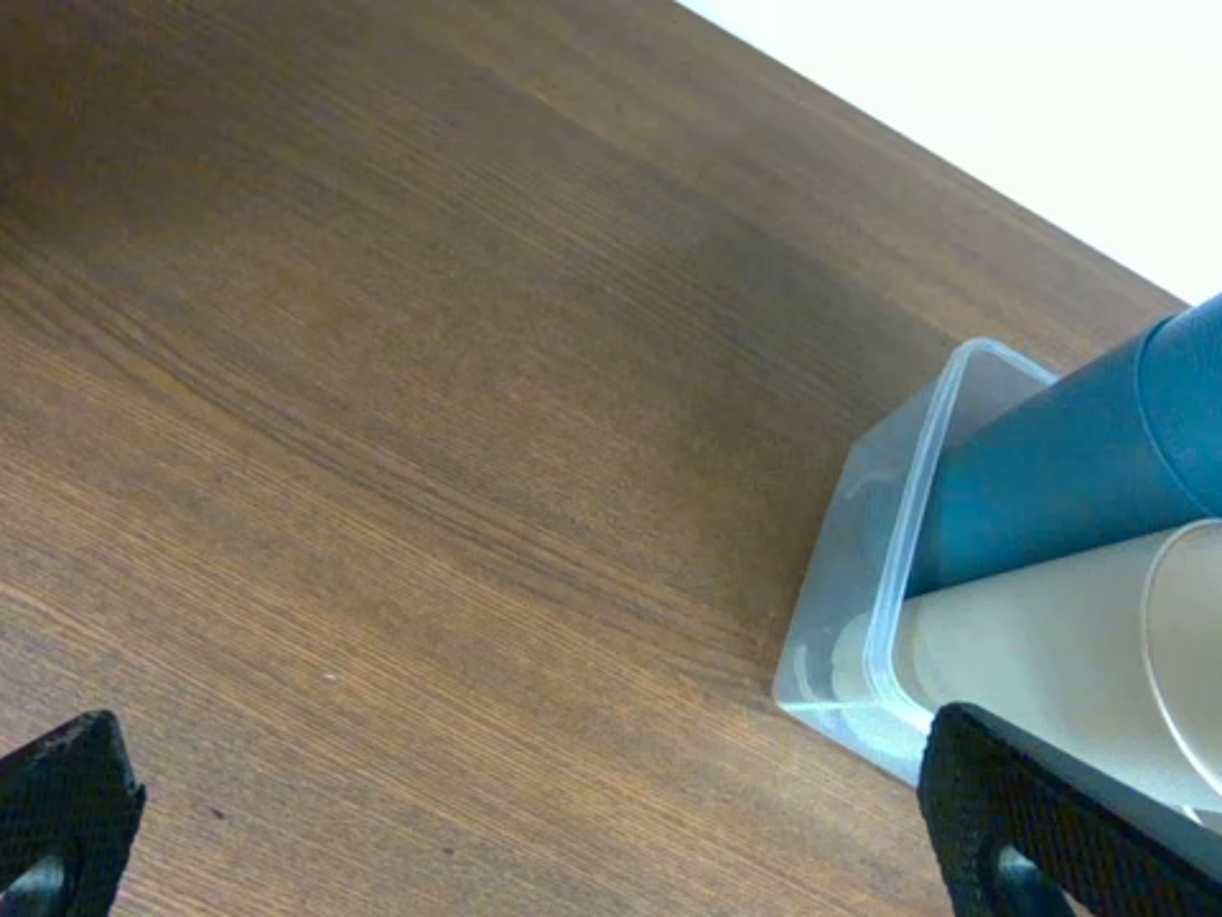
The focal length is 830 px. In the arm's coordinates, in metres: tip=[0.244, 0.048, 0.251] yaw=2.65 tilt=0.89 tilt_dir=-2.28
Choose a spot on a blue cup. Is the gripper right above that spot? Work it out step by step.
Blue cup: at (1187, 431)
Where the gripper would land: (357, 793)
Offset right in the image: about 0.242 m
Offset up in the image: about 0.109 m
Image right, in the arm's axes = (cos(yaw), sin(yaw)) = (cos(2.65), sin(2.65)) = (-0.882, 0.472)
Image up, in the arm's axes = (-sin(yaw), cos(yaw)) = (-0.472, -0.882)
Move = offset right * image right + offset up * image up = 0.242 * (-0.882, 0.472) + 0.109 * (-0.472, -0.882) = (-0.265, 0.018) m
Goal = tip + move = (0.244, 0.048) + (-0.265, 0.018) = (-0.021, 0.066) m
Distance to move = sqrt((-0.265)^2 + 0.018^2) = 0.266 m
Lined up (within 0.02 m)? 0.266 >= 0.02, so no
